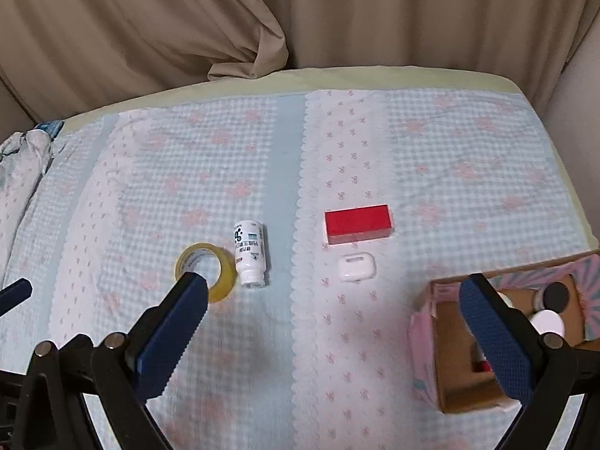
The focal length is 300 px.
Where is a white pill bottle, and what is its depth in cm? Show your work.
Position in the image: (249, 233)
Endpoints: (234, 254), (265, 252)
Size in the image = √((265 - 234)² + (254 - 252)²) = 31 px
True size ≈ 4.8 cm
Distance from the camera = focal length × true size / size in the image = 300 × 4.8 / 31 = 46.5 cm
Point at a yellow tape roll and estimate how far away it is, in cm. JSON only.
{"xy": [195, 253], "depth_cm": 45.0}
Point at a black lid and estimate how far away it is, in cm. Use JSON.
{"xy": [556, 297], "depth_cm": 33.9}
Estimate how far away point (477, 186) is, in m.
0.508
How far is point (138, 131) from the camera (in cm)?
65.5
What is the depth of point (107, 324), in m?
0.396
